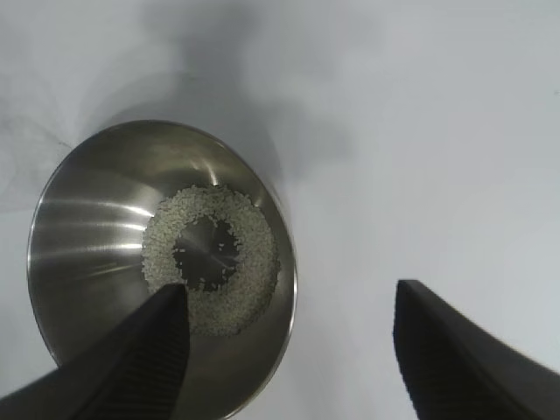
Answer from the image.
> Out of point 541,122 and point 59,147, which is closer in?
point 541,122
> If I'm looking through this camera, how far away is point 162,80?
16.2 in
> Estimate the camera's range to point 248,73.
15.4 in
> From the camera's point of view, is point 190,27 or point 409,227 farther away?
point 190,27
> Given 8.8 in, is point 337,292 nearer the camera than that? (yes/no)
no
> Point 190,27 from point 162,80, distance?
2.1 in
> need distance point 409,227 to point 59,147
13.1 in
